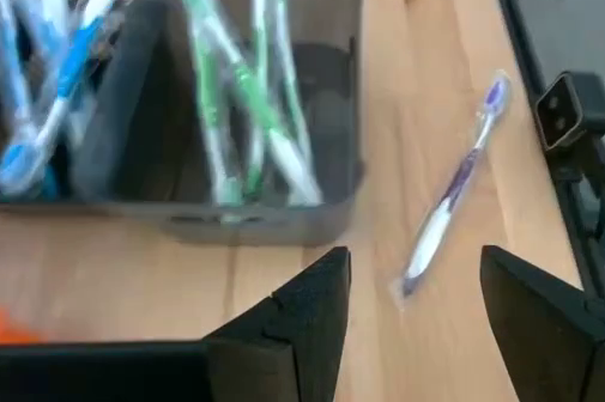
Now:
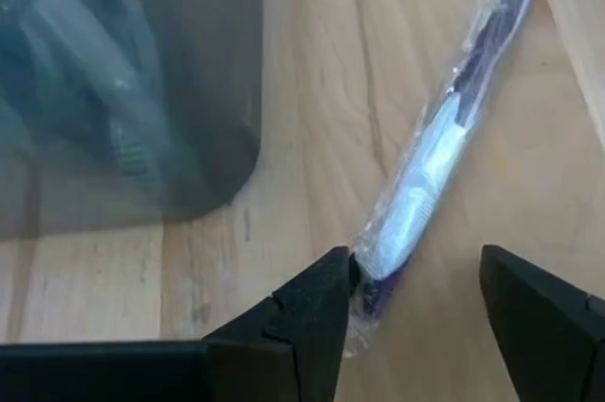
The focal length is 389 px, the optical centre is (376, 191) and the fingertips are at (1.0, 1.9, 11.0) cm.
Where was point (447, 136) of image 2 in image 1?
[443, 216]
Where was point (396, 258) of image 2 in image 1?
[422, 266]
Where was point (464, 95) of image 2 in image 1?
[451, 198]
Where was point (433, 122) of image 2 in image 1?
[439, 207]
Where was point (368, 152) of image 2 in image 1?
[402, 226]
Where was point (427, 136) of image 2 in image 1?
[436, 212]
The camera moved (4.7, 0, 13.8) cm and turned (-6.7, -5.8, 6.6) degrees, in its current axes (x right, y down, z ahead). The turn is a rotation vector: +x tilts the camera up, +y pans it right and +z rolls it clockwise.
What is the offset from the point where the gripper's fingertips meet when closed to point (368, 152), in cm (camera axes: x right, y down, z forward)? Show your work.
In image 1: (402, 226)
Lens distortion: small
With the camera's turn undone = (402, 226) rotated by (6.7, 5.8, -6.6) degrees = (443, 175)
Disparity in x = 443 - 368 = 75 px
Pixels from centre = 443 - 376 = 67 px
Depth = (focal length · move right - pixels from centre · move ahead) / disparity = (389 · 4.7 - 67 · 13.8) / 75 = (1828.3 - 924.6) / 75 = 903.7 / 75 = 12.0 cm
Right of the camera = (x - centre x) · depth / focal length = (368 - 376) · 12.0 / 389 = -0.2 cm
Down from the camera = (y - centre y) · depth / focal length = (152 - 191) · 12.0 / 389 = -1.2 cm
From the fingertips = (right, down, depth) - fingertips = (-0.2, -1.2, 12.0) - (1.0, 1.9, 11.0) = (-1.2, -3.1, 1.0) cm
Is that point where the fingertips would close? no
